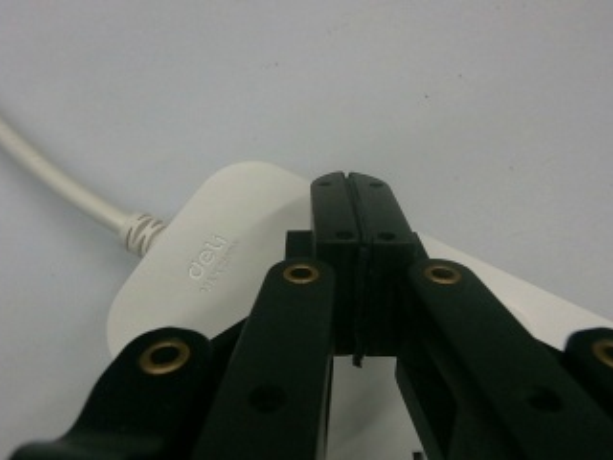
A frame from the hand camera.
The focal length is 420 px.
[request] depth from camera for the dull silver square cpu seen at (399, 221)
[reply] Dull silver square cpu not visible.
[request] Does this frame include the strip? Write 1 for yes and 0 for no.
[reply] 1
